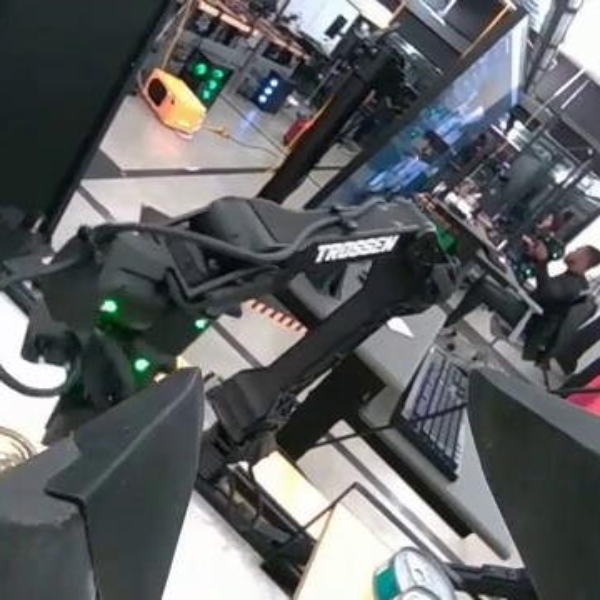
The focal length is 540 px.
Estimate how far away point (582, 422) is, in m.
0.079
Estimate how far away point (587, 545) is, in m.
0.072
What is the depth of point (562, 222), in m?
4.605
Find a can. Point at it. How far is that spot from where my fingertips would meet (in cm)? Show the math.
Where the fingertips would meet: at (333, 399), depth ≈ 11.0 cm
Can: at (405, 569), depth ≈ 52.5 cm
Ahead = object depth - fingertip depth = 52.5 - 11.0 = 41.5 cm
Right of the fingertips ≈ 11.0 cm
Down from the fingertips ≈ 23.9 cm
Distance = √(ahead² + right² + down²) = √(41.5² + 11.0² + 23.9²) = 49.1 cm
